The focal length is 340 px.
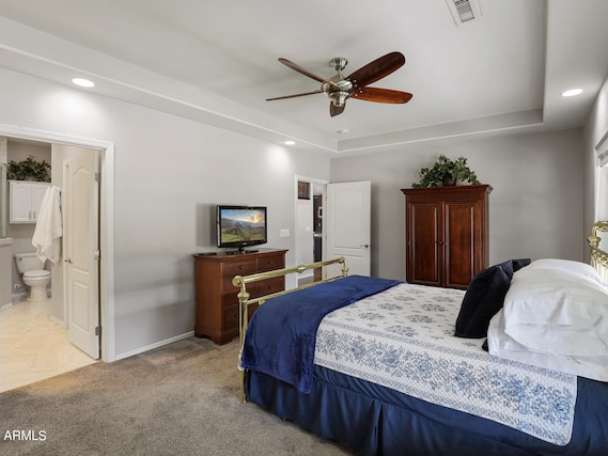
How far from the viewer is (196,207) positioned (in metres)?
3.98

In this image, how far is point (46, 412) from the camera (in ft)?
7.96

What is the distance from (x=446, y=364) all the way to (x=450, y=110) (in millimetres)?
3381

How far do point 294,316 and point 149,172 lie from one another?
2.32 metres

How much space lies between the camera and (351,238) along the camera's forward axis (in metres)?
5.67

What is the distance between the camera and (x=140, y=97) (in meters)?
3.24

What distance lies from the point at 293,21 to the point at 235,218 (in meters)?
2.38

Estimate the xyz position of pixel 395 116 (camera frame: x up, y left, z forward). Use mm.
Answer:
(1428, -1185, 4383)

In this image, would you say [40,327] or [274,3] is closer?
[274,3]

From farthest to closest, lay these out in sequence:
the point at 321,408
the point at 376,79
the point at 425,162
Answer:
1. the point at 425,162
2. the point at 376,79
3. the point at 321,408

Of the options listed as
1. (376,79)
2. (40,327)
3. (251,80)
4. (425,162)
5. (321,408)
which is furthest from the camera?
(425,162)

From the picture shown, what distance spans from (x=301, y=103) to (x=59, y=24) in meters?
2.23

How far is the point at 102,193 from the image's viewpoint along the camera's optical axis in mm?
3270

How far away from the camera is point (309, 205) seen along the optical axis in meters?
6.87

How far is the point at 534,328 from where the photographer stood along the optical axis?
1.44 meters

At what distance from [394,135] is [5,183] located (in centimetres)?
607

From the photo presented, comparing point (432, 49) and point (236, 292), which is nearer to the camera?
point (432, 49)

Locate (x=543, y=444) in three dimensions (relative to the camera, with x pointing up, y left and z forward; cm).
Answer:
(-90, -100, 140)

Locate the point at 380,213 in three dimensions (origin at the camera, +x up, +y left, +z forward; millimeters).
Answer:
(247, -1277, 5643)

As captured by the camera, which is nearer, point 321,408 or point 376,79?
point 321,408

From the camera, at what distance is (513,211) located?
14.7ft

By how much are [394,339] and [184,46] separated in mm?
2595

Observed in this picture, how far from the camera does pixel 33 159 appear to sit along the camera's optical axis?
5.91 meters
